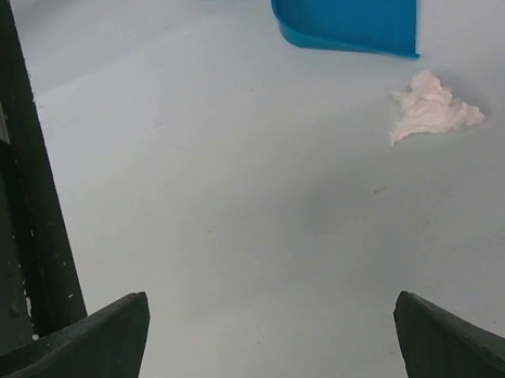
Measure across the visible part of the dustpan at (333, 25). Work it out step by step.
Actual size ≈ 10.8 cm
Edges: (279, 25), (416, 25)
Apparent size = 416 - 279 = 137 px
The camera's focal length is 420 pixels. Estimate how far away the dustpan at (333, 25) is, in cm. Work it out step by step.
Distance from the camera = focal length * actual size / apparent size = 420 * 10.8 / 137 = 33.1 cm
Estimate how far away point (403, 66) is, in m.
0.323
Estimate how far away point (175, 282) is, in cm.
31.3
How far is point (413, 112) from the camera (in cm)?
31.0
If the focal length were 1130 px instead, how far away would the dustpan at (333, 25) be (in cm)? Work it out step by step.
Distance from the camera = focal length * actual size / apparent size = 1130 * 10.8 / 137 = 89.1 cm
